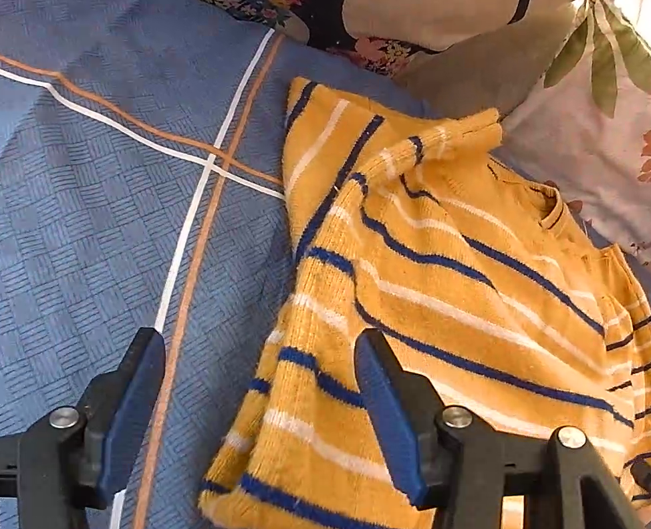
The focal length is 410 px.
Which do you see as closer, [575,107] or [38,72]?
[38,72]

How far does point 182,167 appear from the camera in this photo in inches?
6.65

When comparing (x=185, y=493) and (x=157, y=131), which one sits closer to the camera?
(x=185, y=493)

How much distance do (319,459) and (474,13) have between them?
0.260 metres

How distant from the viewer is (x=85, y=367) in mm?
116

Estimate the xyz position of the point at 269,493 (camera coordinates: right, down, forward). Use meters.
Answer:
(-0.013, 0.064, 0.101)

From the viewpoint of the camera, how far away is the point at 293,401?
0.115m

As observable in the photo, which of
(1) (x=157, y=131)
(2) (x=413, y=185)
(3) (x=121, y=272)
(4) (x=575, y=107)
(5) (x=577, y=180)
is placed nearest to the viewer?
(3) (x=121, y=272)

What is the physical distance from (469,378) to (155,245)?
0.147 meters

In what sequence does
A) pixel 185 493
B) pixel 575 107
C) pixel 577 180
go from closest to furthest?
pixel 185 493 → pixel 575 107 → pixel 577 180

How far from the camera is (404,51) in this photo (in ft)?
0.916

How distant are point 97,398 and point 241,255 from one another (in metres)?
0.099

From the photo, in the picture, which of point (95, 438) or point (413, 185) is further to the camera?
point (413, 185)

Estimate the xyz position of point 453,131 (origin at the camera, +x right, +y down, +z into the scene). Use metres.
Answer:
(0.069, -0.068, 0.202)

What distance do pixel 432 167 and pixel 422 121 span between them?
7.5cm

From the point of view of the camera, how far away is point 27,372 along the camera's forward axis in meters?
0.104

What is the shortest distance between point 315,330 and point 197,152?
0.102m

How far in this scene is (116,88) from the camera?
0.164m

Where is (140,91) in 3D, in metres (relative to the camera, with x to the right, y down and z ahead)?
(-0.088, -0.083, 0.171)

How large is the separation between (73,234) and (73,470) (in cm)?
10.0

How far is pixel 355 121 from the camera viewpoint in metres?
0.211

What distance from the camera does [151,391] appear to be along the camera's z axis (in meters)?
0.096

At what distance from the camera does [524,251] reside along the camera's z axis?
0.216 m
